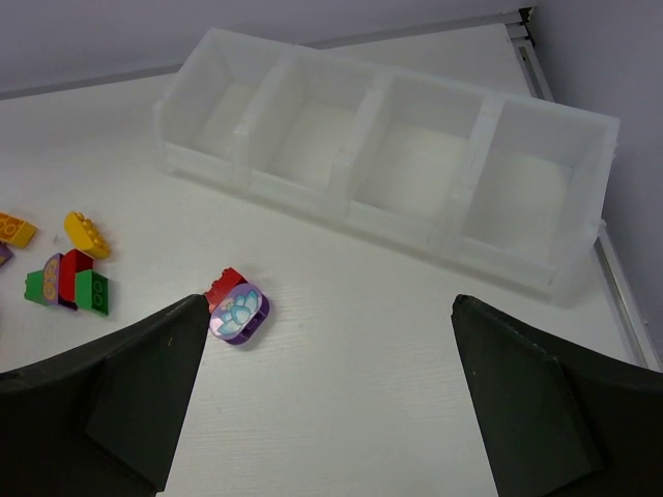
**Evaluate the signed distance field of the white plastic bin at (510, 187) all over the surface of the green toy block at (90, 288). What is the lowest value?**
147 mm

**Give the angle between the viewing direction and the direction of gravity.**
24°

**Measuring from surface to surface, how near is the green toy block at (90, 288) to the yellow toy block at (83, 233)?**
26 mm

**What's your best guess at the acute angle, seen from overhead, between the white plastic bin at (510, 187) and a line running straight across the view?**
23°

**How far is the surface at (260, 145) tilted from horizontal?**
90°

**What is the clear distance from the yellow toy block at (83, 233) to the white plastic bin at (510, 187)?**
111 mm

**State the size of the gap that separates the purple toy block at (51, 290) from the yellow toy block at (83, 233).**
17 mm

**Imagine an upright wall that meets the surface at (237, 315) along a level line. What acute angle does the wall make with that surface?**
88°

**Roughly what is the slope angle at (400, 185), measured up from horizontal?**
1°

